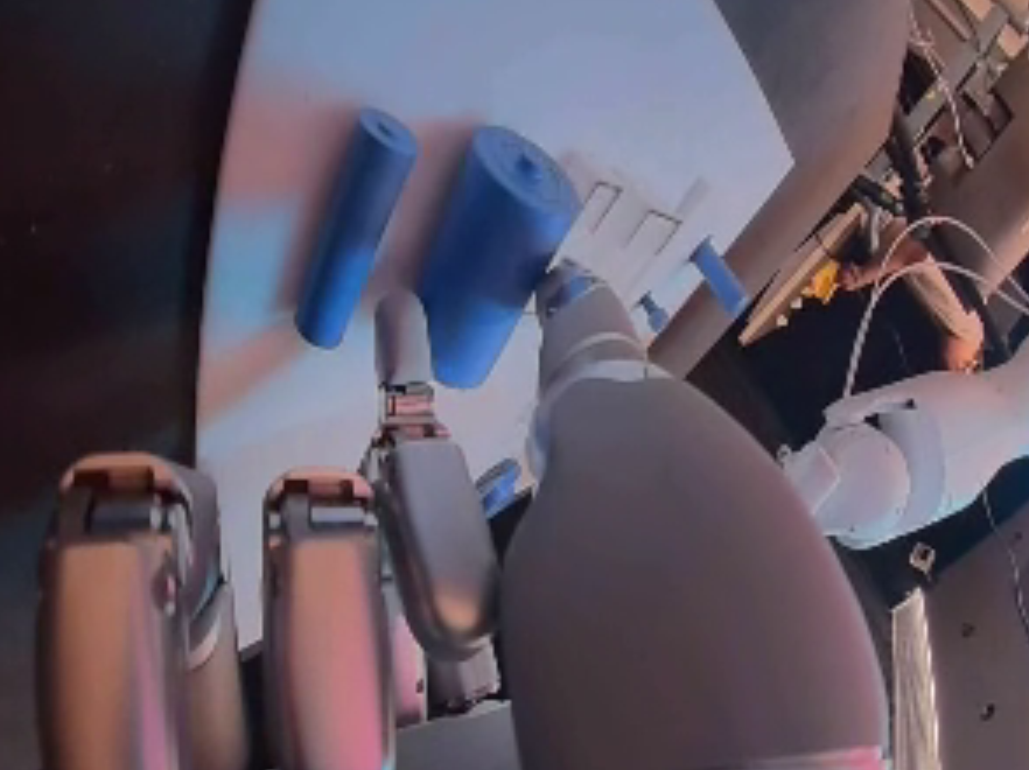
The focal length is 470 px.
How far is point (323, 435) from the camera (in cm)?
17.4
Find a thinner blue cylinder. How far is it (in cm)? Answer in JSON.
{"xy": [355, 225], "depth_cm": 9.5}
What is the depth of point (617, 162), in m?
0.162
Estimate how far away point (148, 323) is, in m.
0.093
